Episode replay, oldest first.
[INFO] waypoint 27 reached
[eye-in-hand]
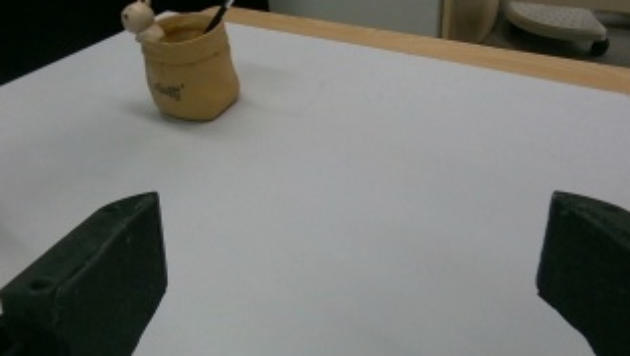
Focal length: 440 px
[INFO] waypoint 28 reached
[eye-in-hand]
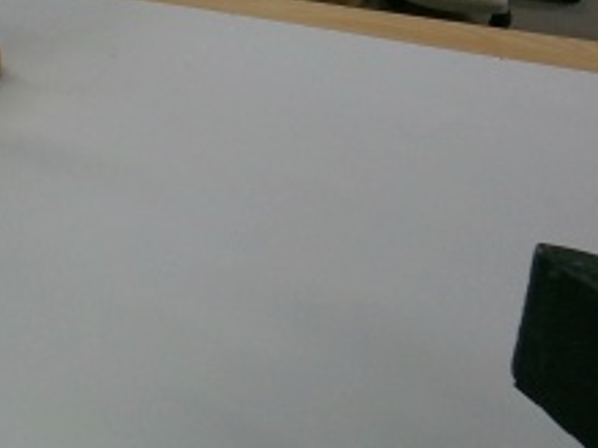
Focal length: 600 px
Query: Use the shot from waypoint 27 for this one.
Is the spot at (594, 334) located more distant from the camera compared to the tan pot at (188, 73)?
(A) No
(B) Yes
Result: (A)
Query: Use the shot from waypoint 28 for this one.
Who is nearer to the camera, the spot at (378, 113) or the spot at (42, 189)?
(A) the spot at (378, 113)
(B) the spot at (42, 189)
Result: (B)
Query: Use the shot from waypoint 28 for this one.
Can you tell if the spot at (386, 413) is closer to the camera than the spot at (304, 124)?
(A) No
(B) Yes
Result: (B)
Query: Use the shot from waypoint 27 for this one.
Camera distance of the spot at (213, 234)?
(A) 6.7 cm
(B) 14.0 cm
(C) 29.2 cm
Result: (C)
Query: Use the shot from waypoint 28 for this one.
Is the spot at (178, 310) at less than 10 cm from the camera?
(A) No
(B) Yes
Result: (A)
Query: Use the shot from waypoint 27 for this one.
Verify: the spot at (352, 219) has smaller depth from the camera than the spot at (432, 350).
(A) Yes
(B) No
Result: (B)
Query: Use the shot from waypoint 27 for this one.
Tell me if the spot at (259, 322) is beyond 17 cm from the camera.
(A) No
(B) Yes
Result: (B)
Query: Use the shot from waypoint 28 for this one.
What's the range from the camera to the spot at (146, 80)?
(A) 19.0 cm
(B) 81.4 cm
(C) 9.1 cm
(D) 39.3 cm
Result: (D)
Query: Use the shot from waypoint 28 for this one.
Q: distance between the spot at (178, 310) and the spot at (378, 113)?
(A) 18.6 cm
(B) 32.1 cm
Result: (A)
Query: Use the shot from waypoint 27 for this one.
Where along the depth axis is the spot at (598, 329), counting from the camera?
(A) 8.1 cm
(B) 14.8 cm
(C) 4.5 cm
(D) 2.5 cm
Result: (A)
